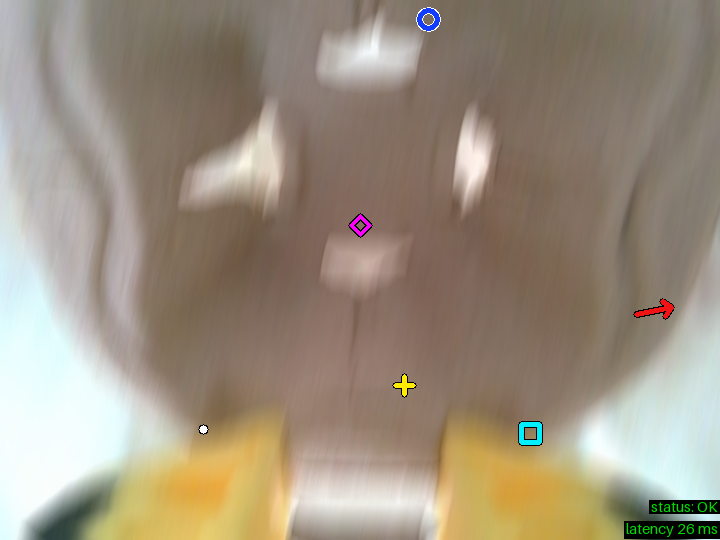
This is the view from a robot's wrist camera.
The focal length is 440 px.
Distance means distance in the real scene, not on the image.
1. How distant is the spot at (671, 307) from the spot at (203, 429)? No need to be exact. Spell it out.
Eighty-six millimetres
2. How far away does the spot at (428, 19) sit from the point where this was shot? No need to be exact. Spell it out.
Seventy-seven millimetres
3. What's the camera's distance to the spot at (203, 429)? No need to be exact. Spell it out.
Eighty-five millimetres
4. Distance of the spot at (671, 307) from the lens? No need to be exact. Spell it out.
Seventy-two millimetres
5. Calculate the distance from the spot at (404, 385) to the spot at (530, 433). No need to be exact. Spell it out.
Twenty-six millimetres
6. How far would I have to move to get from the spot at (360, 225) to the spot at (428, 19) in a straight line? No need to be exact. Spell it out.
Forty-three millimetres
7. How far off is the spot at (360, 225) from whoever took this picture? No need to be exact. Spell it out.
One hundred two millimetres
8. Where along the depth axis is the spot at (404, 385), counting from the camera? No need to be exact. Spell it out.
Eighty-four millimetres
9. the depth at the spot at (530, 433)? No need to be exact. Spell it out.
Eighty-four millimetres
